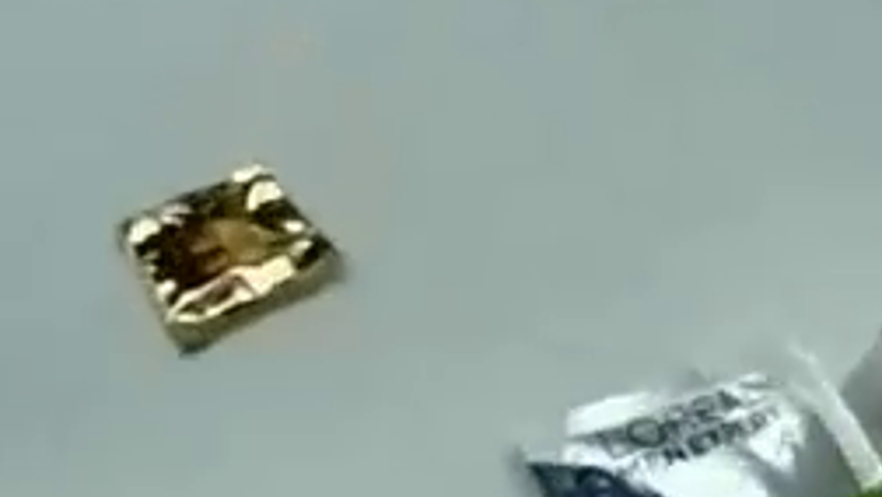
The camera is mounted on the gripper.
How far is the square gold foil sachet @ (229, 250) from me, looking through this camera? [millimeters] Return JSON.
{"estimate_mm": 251}
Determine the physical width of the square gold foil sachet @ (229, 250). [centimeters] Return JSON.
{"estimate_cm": 5.9}
